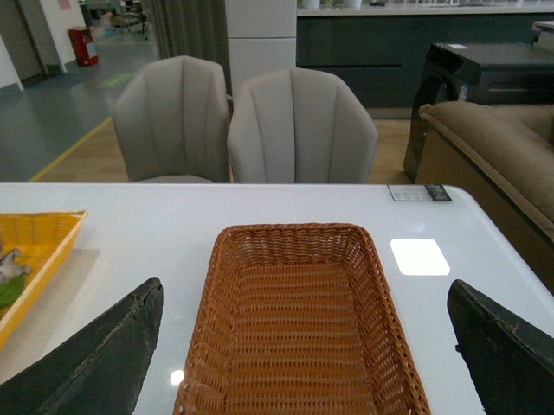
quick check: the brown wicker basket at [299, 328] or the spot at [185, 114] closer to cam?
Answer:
the brown wicker basket at [299, 328]
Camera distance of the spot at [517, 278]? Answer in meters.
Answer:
0.582 m
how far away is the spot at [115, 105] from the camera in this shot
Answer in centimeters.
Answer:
129.3 cm
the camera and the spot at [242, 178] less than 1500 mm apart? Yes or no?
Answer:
yes
